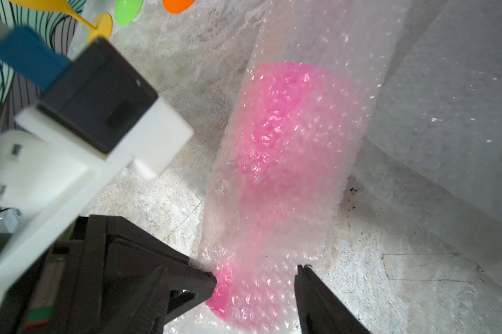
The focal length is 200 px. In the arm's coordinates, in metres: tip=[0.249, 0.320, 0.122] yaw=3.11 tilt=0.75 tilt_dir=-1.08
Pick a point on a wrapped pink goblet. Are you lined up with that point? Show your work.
Wrapped pink goblet: at (285, 136)
Where the gripper would land, going straight down: (274, 241)
Offset right in the image ≈ 0.025 m
Offset up in the image ≈ 0.076 m
Image right, in the arm's axes = (cos(yaw), sin(yaw)) = (cos(3.11), sin(3.11)) = (-1.000, 0.032)
Image up, in the arm's axes = (-sin(yaw), cos(yaw)) = (-0.032, -1.000)
Move = offset right * image right + offset up * image up = 0.025 * (-1.000, 0.032) + 0.076 * (-0.032, -1.000) = (-0.027, -0.075) m
New position = tip + move = (0.249, 0.320) + (-0.027, -0.075) = (0.222, 0.245) m
Length of the move = sqrt((-0.027)^2 + (-0.075)^2) = 0.080 m
Lined up (within 0.02 m)? 0.080 >= 0.02, so no
